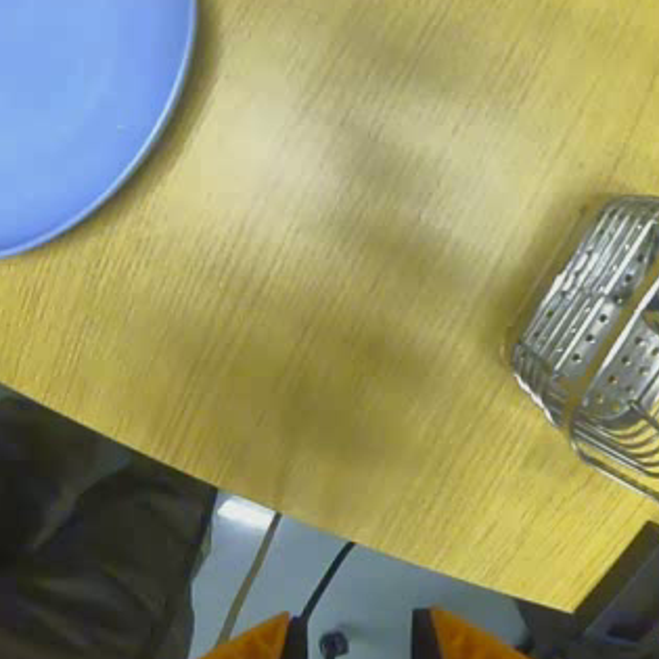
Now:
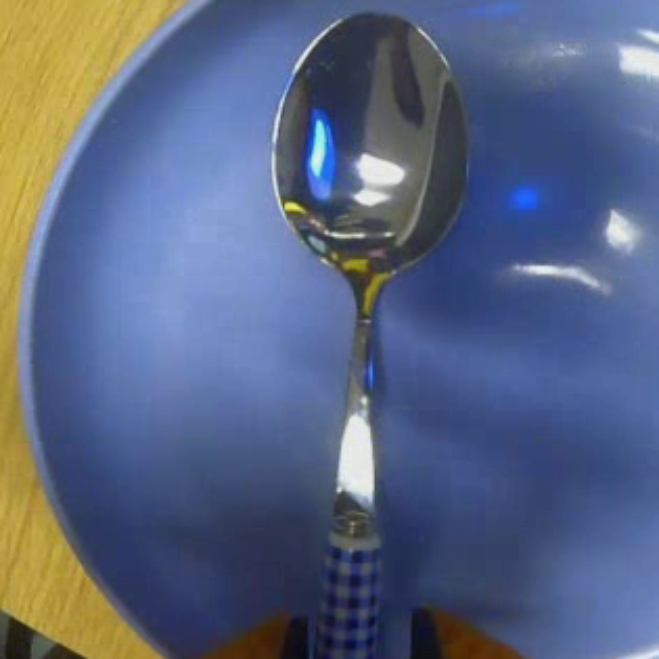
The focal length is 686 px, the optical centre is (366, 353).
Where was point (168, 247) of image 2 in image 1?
out of view
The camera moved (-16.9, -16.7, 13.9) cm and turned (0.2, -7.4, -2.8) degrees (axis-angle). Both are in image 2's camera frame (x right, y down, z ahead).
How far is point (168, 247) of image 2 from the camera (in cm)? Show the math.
In image 1: out of view, so can't triangulate
Depth by eye ≈ 12.8 cm
